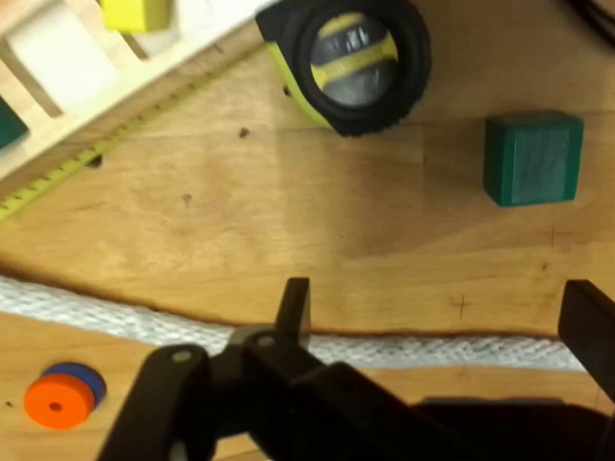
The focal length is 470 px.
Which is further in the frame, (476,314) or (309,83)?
(476,314)

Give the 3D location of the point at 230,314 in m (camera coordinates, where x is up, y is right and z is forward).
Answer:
(-0.050, -0.045, 0.285)

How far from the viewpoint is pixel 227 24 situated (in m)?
0.204

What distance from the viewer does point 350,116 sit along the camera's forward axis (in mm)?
196

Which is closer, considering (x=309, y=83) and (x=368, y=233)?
(x=309, y=83)

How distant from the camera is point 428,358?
0.281 meters

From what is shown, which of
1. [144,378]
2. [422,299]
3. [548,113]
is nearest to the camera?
[144,378]

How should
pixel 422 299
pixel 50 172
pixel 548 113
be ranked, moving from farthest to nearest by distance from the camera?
1. pixel 422 299
2. pixel 50 172
3. pixel 548 113

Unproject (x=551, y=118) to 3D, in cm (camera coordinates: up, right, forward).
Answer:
(5.5, 11.9, 21.9)

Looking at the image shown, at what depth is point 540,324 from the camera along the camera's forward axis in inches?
11.15

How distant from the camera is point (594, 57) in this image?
0.707 feet

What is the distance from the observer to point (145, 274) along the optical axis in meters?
0.275

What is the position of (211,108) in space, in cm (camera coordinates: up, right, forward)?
(5.9, -4.6, 23.4)

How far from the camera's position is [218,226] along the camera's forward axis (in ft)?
0.857

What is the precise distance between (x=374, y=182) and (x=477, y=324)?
0.379 feet

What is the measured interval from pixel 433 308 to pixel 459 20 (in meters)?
0.160

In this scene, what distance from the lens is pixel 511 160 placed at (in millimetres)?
214

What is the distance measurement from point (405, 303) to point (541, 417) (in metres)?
0.192

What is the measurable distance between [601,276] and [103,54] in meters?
0.292

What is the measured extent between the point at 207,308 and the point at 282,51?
158 mm

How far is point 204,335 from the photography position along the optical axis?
0.276 metres

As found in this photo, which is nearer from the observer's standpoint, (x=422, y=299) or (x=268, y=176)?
(x=268, y=176)

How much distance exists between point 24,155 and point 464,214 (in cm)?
22.2
